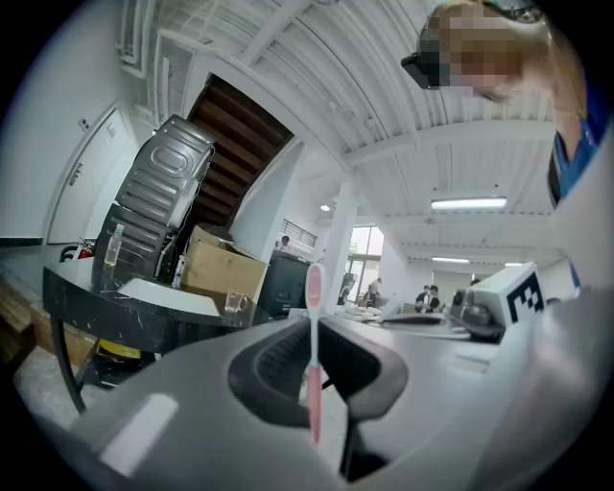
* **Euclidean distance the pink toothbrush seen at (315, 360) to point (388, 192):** 2.99 metres
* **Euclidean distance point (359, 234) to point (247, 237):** 3.37 metres
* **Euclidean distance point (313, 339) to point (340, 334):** 0.03 metres
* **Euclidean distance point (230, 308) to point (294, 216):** 3.16 metres
